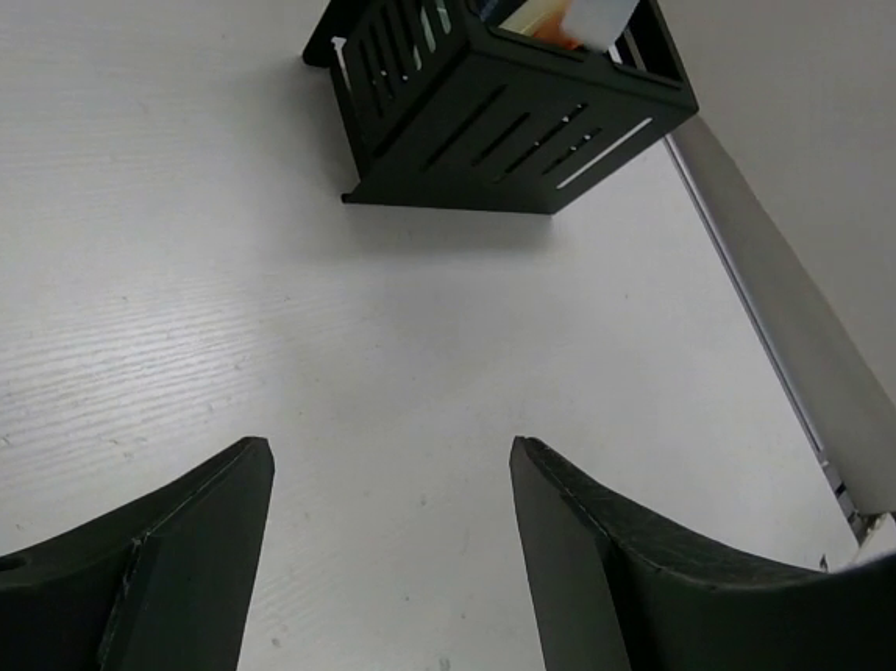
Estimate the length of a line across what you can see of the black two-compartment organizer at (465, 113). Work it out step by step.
Real size ≈ 21.8 cm
Edge pixels: (339, 106), (696, 106)
Apparent size = 696 - 339 = 357 px
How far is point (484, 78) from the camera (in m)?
0.29
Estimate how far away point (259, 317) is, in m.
0.31
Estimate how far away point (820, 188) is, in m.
0.59
